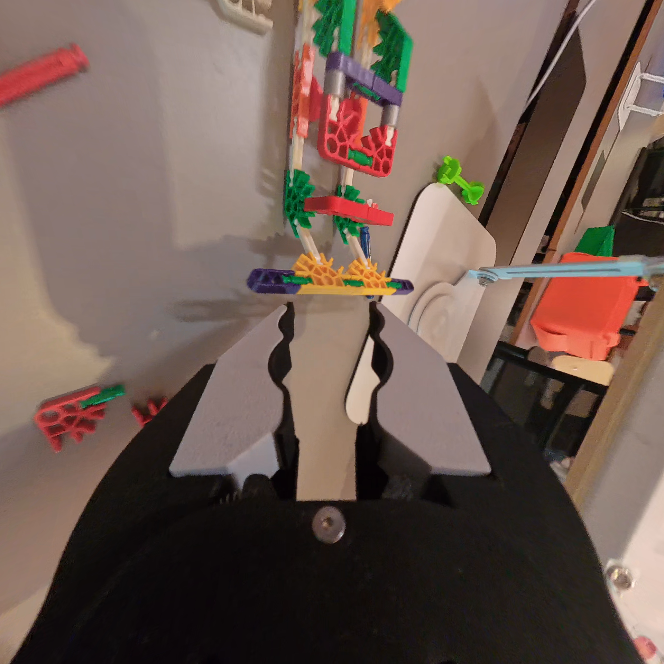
how far away is the point at column 410, row 273 from the camera in this shot
(a) 4.7 inches (b) 9.7 inches
Answer: (b) 9.7 inches
Relative to the point at column 636, row 225, how far back does the point at column 627, row 321 sit?
(a) 66.7 inches (b) 107.7 inches (c) 41.3 inches (d) 173.8 inches
Answer: (c) 41.3 inches
Range to the point at column 291, row 60?
(a) 3.5 inches (b) 5.7 inches (c) 2.1 inches
Answer: (b) 5.7 inches
does the point at column 338, row 108 sit further than 3 inches away from the lens
(a) Yes (b) No
Answer: (a) Yes
Range to the point at column 557, row 458?
(a) 142.5 inches (b) 34.7 inches (c) 70.3 inches (d) 17.1 inches
Answer: (b) 34.7 inches
Is the point at column 583, row 385 at less than 20 inches from the camera?
(a) No (b) Yes
Answer: (a) No
Length of the straight line joining the point at column 410, row 273 and the point at column 338, row 108?
(a) 5.8 inches (b) 11.1 inches (c) 21.3 inches
Answer: (a) 5.8 inches
